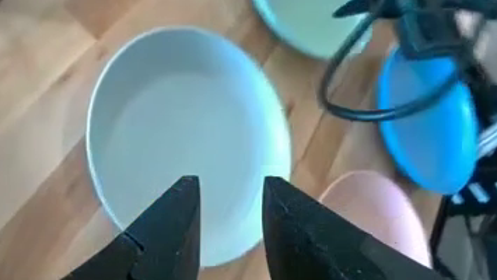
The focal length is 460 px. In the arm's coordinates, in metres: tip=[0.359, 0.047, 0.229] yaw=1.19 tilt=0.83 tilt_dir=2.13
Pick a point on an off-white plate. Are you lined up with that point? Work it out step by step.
Off-white plate: pixel (185, 114)
Spot straight below the gripper: (20, 233)
Offset right in the picture ≈ 0.128 m
Offset up in the picture ≈ 0.104 m
Picture right, in the arm's axes = (cos(yaw), sin(yaw)) = (cos(1.19), sin(1.19)) = (0.372, 0.928)
Picture up, in the arm's axes = (-sin(yaw), cos(yaw)) = (-0.928, 0.372)
Move = offset right × picture right + offset up × picture up = 0.128 × (0.372, 0.928) + 0.104 × (-0.928, 0.372) = (-0.049, 0.157) m
Goal = tip + move = (0.359, 0.047) + (-0.049, 0.157) = (0.310, 0.204) m
Distance to move = √((-0.049)² + 0.157²) = 0.164 m
Lined up (within 0.02 m)? 0.164 ≥ 0.02, so no
